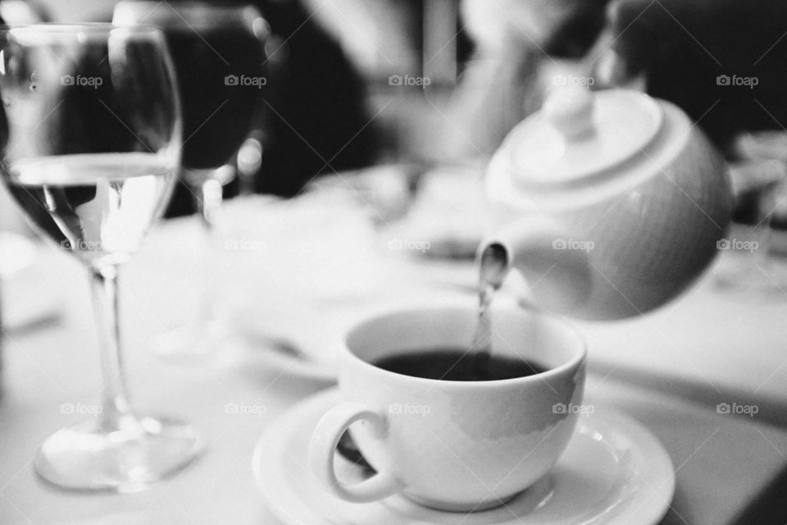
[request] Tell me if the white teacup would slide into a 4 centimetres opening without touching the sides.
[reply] no
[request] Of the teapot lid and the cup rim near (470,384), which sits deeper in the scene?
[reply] The teapot lid is more distant.
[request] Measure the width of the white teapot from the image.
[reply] 11.7 centimetres, roughly.
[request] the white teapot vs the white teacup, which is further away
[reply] It's the white teapot.
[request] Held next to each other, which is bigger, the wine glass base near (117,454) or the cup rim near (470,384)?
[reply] bigger is the cup rim
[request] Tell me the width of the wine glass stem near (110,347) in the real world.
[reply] Just about 0.9 centimetres.
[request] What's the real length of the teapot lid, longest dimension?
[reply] I'd guess 7.6 centimetres.
